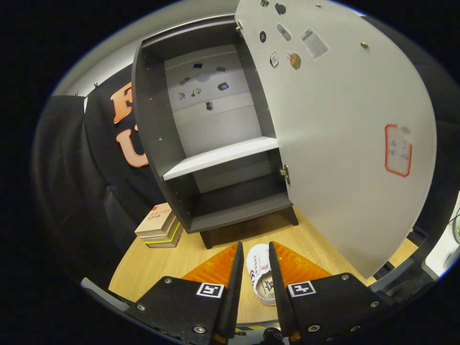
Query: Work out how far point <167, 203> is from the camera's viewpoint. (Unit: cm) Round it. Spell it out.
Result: Seventy-three centimetres
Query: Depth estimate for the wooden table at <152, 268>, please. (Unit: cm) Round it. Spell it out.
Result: Forty-one centimetres
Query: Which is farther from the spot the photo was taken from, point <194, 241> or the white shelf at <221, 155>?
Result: Point <194, 241>
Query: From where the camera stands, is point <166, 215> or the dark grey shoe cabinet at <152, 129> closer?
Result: The dark grey shoe cabinet at <152, 129>
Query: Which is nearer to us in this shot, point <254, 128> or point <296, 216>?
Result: Point <296, 216>
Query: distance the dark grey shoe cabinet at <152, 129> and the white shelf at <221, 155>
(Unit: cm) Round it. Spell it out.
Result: Twenty-two centimetres
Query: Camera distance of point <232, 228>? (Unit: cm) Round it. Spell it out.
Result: Fifty-two centimetres
